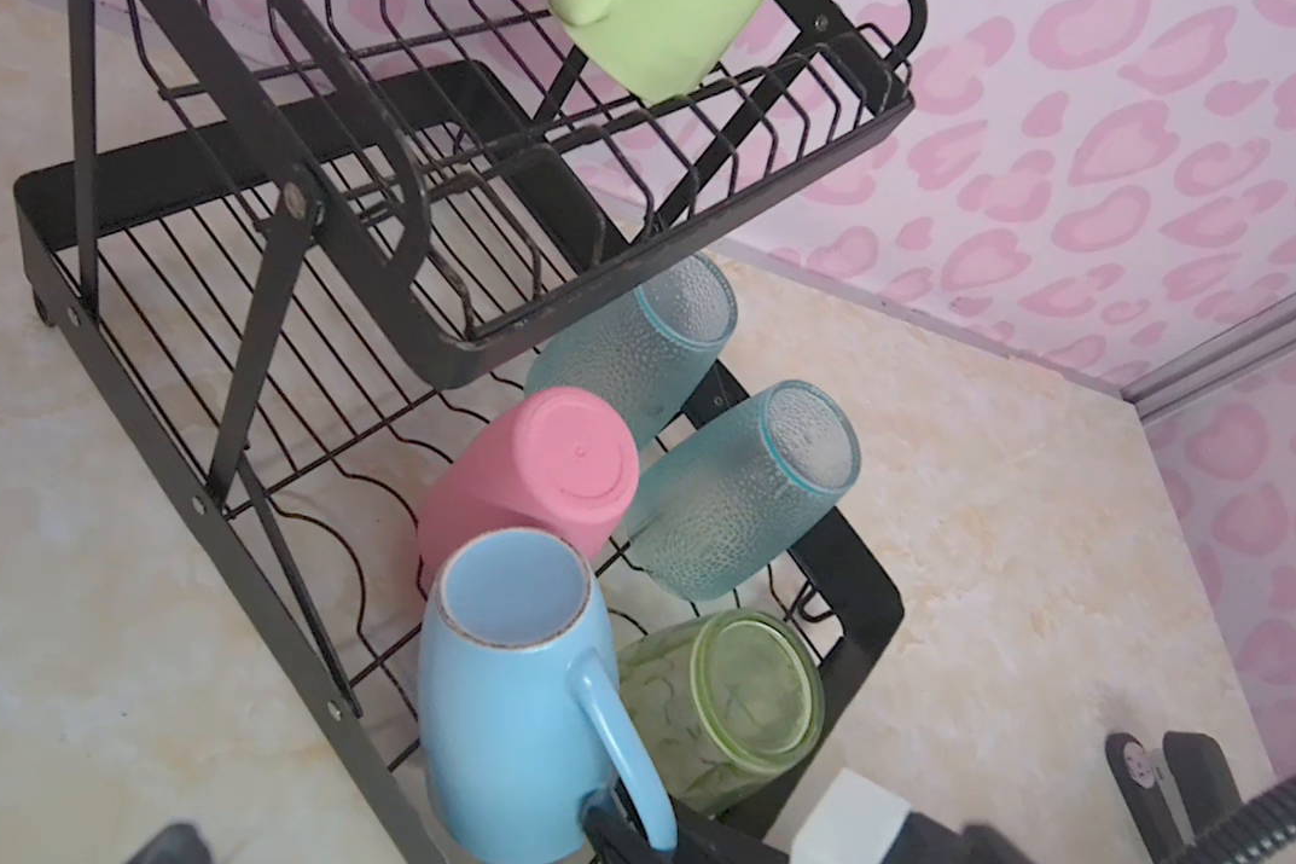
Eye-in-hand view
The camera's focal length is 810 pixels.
I want the one farther from the camera, the light-blue mug or the dish rack.
Answer:
light-blue mug
Give an estimate of the overall length of the light-blue mug. Answer in cm.
Answer:
11.8
How far off is the pink cup from whoever took this picture (cm)?
Answer:
32.3
